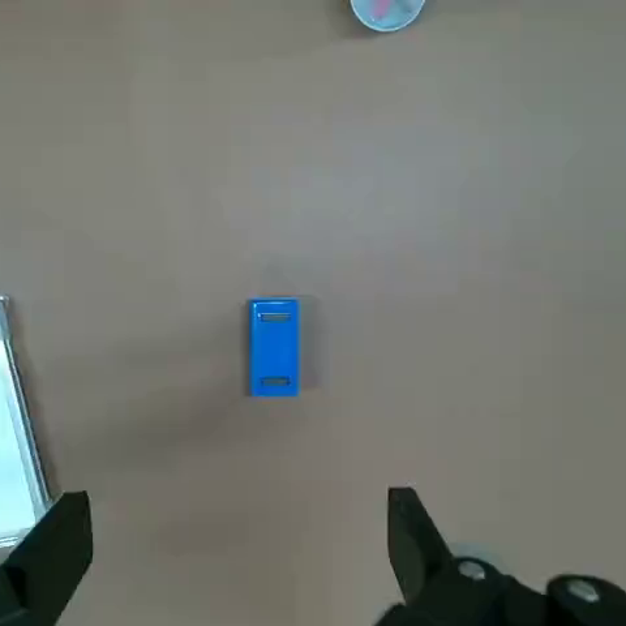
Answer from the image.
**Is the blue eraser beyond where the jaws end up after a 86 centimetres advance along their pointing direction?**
No.

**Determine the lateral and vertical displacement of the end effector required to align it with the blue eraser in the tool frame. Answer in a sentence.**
Along its own axes, the gripper should go toward the blue eraser by 1.0 centimetres right and 0.7 centimetres up.

